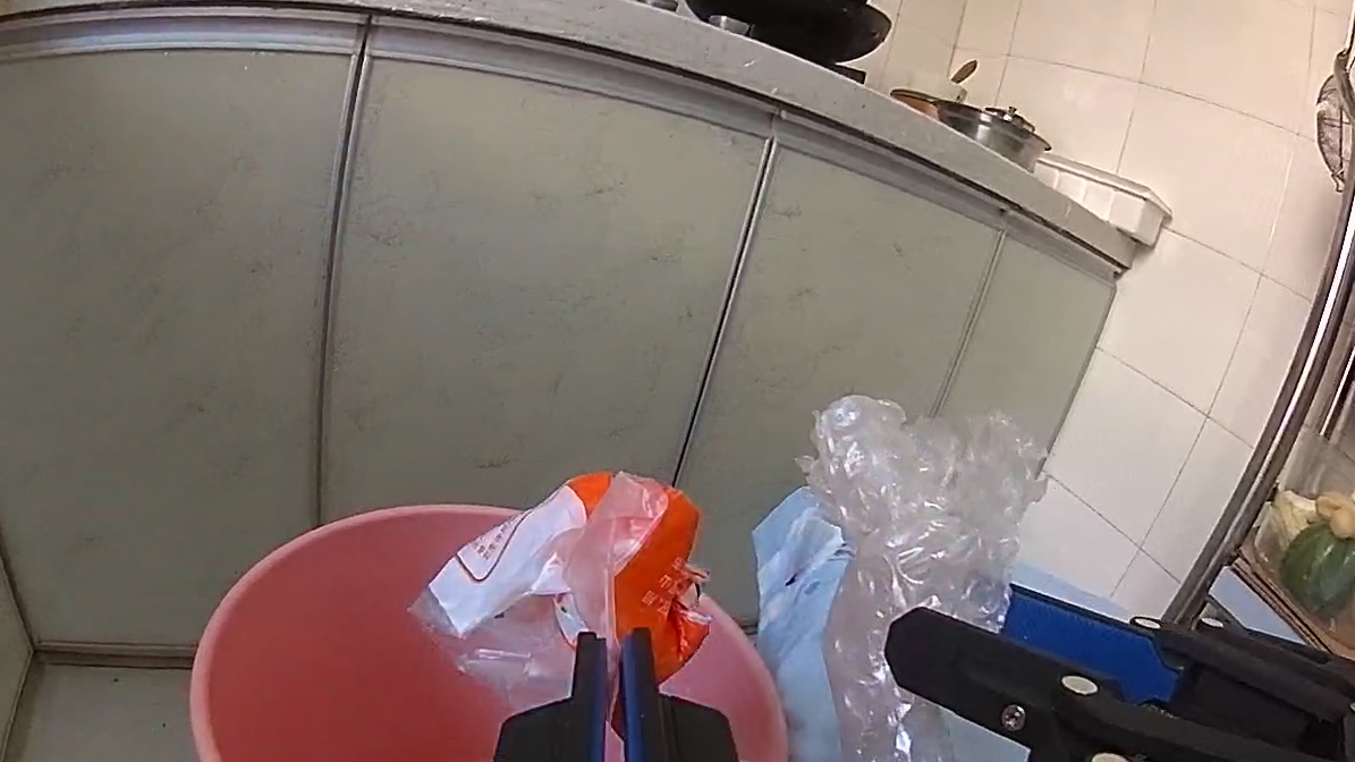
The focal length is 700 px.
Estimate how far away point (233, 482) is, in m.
0.611
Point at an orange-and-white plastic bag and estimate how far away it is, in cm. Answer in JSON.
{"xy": [598, 559], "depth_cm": 13.6}
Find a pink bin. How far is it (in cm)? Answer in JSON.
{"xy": [333, 712], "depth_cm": 31.1}
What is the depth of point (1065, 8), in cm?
92.2
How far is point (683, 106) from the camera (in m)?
0.577
